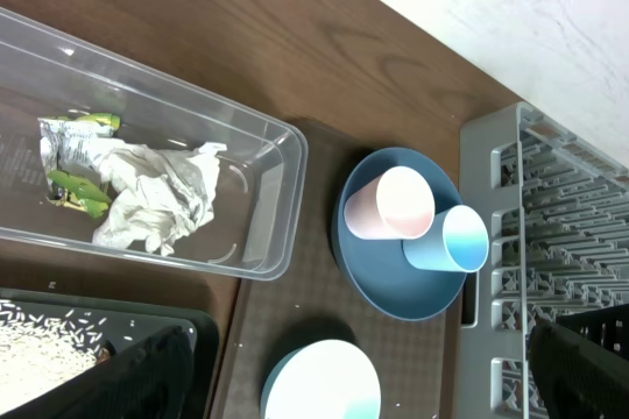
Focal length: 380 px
Given the small pink cup at [390, 208] and the light-blue cup at [460, 240], the object closer to the gripper's fingertips is the small pink cup.
Along the image's vertical axis, the dark-blue plate at [410, 292] is displaced from the small pink cup at [390, 208] in this direction: down.
to get centred horizontally in the frame, the dark-blue plate at [410, 292] needs to go left.
